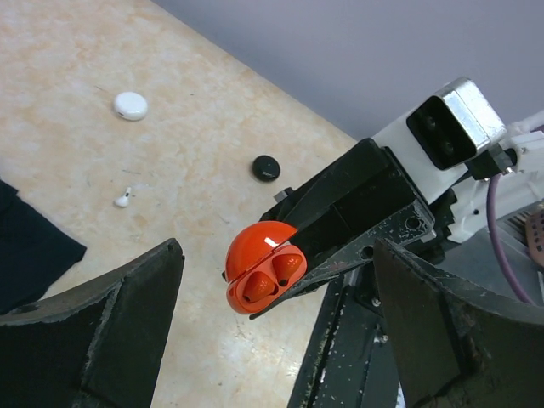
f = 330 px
### What's the approach-axis offset to the dark navy cloth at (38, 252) from the fingertips? Tell me briefly.
Something like 9.4 centimetres.

### teleop check: sideways distance from claw to the dark navy cloth? Tell me briefly.
That's 24.4 centimetres left.

